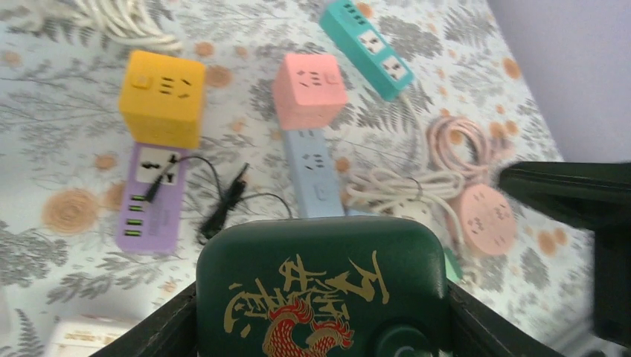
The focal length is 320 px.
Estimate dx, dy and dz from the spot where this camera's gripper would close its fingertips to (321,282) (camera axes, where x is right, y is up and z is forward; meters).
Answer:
(-0.001, 0.012, -0.026)

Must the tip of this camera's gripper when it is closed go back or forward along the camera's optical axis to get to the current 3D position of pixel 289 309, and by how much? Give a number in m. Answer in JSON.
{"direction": "back", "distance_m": 0.028}

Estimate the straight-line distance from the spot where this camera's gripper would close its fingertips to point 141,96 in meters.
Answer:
0.235

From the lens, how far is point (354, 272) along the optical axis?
70 mm

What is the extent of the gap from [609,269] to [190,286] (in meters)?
0.185

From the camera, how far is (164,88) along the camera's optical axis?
0.262m

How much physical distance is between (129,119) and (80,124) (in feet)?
0.318

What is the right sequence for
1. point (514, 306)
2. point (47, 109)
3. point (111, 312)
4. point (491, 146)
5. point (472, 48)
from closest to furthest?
1. point (111, 312)
2. point (47, 109)
3. point (514, 306)
4. point (491, 146)
5. point (472, 48)

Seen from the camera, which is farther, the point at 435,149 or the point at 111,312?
the point at 435,149

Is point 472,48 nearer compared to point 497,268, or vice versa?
point 497,268

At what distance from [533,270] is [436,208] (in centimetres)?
19.5

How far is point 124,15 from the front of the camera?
326 mm

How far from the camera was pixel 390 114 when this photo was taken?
1.547 ft

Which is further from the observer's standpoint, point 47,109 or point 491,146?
point 491,146

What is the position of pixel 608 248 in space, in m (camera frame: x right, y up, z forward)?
(0.141, -0.034, 0.154)

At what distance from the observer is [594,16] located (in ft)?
1.861

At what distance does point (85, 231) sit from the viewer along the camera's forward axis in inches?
11.37

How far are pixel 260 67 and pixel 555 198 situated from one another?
357 millimetres

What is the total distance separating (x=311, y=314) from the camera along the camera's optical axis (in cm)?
6.7

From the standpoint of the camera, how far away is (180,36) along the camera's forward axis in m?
0.382

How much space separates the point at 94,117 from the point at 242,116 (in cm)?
14.8

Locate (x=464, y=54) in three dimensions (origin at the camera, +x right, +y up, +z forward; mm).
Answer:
(271, 225, 587)

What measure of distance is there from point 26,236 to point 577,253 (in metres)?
0.744

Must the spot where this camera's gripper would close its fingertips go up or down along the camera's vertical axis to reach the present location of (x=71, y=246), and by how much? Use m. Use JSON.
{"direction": "down", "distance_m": 0.027}

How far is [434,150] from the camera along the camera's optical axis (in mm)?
474

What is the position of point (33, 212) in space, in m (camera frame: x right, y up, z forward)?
(-0.248, -0.030, 0.278)

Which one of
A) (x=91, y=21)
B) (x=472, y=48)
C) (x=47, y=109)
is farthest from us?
(x=472, y=48)
